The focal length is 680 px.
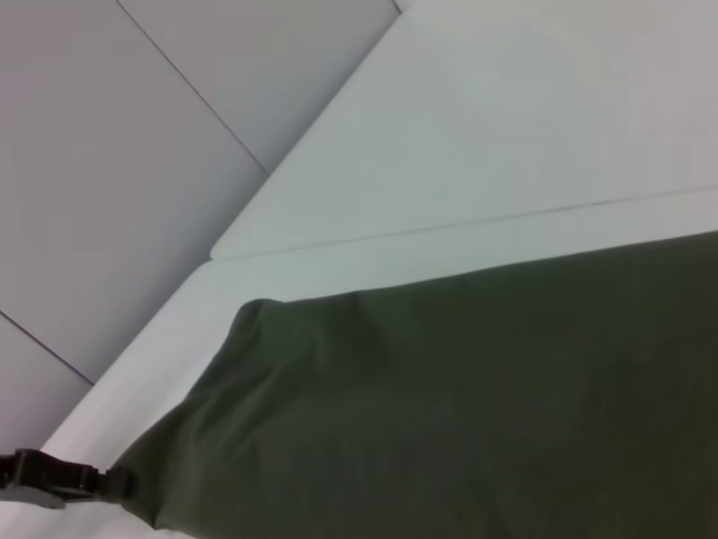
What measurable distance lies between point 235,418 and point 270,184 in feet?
1.596

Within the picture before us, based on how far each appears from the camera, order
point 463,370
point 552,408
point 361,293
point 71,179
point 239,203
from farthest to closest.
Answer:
point 239,203
point 71,179
point 361,293
point 463,370
point 552,408

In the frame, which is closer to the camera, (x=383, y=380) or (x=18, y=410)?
(x=383, y=380)

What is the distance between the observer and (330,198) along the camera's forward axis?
0.787 meters

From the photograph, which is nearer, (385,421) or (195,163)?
(385,421)

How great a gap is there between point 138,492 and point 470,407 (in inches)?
12.31

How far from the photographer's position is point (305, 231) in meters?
0.763

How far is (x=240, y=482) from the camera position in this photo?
0.482 m

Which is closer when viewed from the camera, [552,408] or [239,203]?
[552,408]

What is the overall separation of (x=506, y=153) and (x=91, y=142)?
558mm

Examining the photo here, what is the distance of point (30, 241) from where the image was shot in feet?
2.751

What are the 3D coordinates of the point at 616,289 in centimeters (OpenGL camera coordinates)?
(14.2, -1.0, -38.7)

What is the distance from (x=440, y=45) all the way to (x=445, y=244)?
48.1cm

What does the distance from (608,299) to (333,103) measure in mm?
761

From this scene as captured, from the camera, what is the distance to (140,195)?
91.8 centimetres

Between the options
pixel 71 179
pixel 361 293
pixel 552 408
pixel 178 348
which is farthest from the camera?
pixel 71 179

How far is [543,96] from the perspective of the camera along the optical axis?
62.4cm

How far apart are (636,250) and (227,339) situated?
38.7 centimetres

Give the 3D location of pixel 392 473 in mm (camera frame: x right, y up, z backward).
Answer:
(16, -117, -395)

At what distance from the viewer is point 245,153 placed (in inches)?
39.89

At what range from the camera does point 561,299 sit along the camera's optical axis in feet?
1.343

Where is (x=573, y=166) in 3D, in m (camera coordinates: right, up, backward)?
(0.155, 0.078, -0.507)

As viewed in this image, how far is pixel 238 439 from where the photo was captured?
1.717 feet
